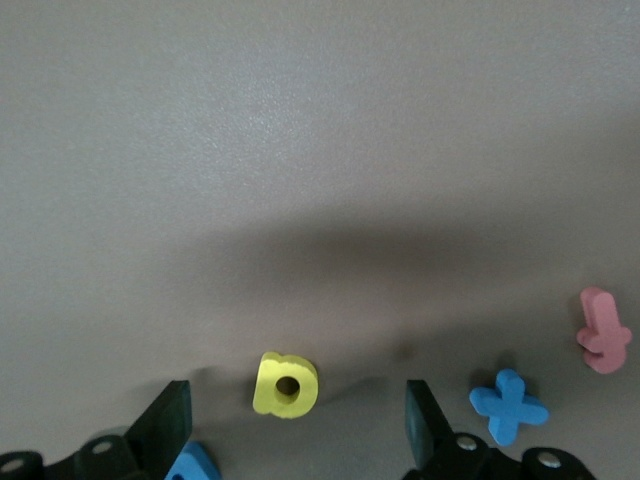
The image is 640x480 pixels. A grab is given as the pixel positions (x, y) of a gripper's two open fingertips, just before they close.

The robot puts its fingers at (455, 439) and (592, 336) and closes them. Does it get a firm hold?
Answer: No

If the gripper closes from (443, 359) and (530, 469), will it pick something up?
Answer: Yes

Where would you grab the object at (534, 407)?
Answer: [[459, 435], [548, 371]]

